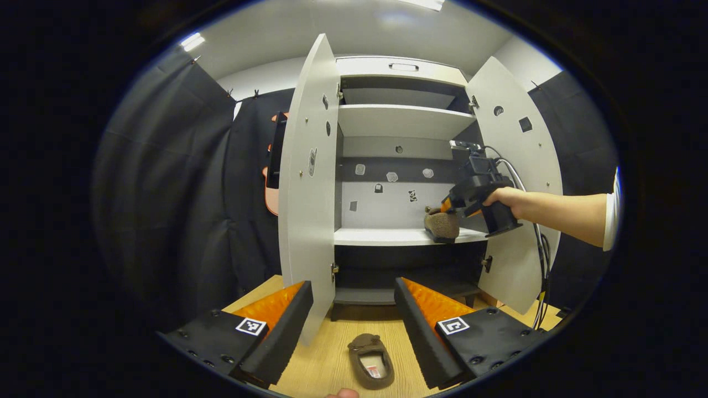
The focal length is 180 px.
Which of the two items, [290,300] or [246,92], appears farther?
[246,92]

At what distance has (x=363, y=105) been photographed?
522 mm

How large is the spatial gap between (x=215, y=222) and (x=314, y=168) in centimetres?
81.5

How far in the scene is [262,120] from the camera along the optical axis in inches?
36.78

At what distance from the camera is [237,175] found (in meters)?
0.873

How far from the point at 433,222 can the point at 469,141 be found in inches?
16.97

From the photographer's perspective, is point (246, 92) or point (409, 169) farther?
point (246, 92)

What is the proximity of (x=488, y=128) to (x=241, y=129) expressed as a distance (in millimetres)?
1292

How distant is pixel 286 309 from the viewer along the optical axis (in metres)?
0.095

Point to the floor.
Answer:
[326, 365]

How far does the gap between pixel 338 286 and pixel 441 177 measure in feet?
2.227

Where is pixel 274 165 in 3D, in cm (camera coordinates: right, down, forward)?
(-12.1, -6.4, 24.6)

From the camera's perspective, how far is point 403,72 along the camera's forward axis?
1.585ft

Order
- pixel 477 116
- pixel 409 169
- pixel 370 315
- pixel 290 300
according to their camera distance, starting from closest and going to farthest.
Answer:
pixel 290 300, pixel 477 116, pixel 370 315, pixel 409 169

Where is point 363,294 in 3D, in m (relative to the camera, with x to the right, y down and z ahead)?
(0.032, 0.321, 0.472)

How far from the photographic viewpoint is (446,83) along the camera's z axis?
0.472 metres

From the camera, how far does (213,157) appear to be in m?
0.724

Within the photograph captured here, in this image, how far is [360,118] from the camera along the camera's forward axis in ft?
1.953
